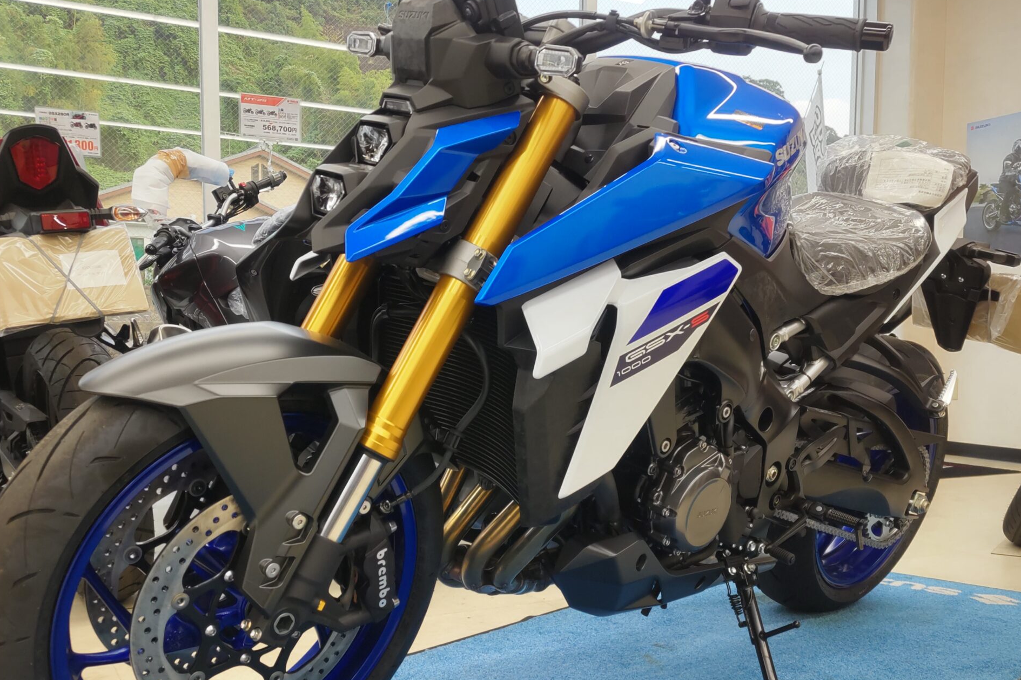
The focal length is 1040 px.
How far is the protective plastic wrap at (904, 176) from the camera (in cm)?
206.2
